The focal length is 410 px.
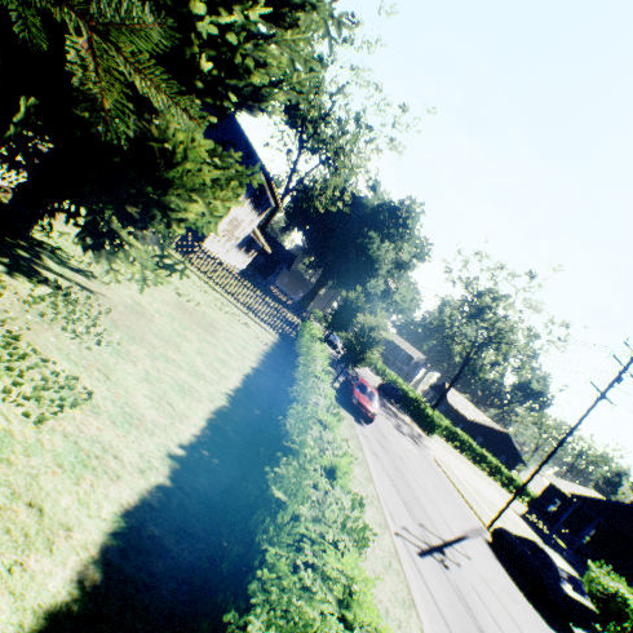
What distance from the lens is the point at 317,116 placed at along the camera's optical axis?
153 ft

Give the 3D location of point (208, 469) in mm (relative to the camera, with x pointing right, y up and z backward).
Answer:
(-1817, -2629, -7009)

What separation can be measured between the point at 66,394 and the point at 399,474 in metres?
13.9

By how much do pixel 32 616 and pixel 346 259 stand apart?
2528 inches

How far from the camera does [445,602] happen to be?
8711mm

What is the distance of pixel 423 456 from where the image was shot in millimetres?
26238

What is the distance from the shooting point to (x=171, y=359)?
10374mm

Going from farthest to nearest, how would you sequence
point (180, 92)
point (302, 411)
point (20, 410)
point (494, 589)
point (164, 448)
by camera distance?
point (494, 589)
point (180, 92)
point (302, 411)
point (164, 448)
point (20, 410)

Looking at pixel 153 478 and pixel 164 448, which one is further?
pixel 164 448

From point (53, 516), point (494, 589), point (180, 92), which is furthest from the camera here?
point (494, 589)

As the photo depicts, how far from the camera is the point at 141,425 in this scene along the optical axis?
6818 millimetres

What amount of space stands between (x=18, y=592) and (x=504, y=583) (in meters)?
15.1

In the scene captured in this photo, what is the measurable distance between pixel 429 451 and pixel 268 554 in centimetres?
3066

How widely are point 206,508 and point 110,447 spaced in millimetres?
1594

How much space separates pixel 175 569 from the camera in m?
4.63

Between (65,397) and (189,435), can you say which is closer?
(65,397)

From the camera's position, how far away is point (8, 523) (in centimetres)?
386

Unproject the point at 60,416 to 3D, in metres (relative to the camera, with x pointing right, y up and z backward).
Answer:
(-3.41, -1.36, -5.69)

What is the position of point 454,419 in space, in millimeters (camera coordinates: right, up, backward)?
(23442, -17552, -67631)

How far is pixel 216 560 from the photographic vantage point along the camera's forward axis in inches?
175

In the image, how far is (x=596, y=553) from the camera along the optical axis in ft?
104

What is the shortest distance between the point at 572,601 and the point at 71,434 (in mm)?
16768

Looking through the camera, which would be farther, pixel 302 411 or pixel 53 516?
pixel 302 411
